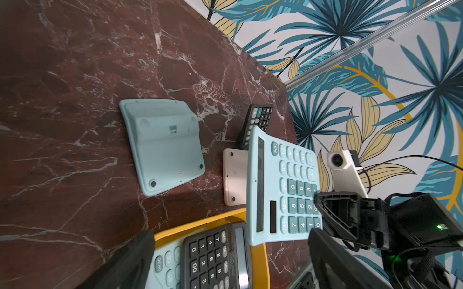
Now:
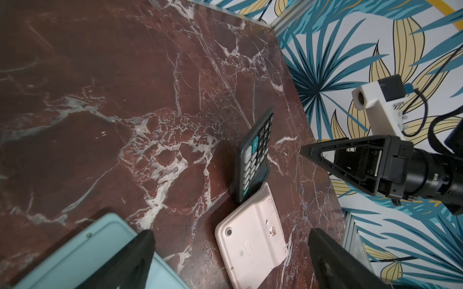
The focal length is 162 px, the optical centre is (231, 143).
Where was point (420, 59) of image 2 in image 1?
[378, 122]
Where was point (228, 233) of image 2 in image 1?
[231, 155]
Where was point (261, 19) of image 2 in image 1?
[278, 77]
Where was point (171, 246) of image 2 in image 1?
[200, 140]
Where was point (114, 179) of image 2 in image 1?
[188, 92]
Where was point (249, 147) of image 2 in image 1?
[256, 108]
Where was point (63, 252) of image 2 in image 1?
[166, 100]
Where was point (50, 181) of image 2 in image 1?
[168, 76]
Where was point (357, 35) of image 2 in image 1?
[339, 100]
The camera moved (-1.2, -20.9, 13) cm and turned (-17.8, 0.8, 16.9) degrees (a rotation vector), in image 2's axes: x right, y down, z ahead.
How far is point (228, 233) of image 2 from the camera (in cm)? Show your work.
Same point in image 1: (231, 155)
Lens distortion: small, but non-square pixels can throw off triangulation
Depth by eye ≈ 23.0 cm
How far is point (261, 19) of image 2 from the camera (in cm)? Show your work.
Same point in image 1: (278, 77)
Lens distortion: small, but non-square pixels can throw off triangulation
Depth by eye ≈ 55.6 cm
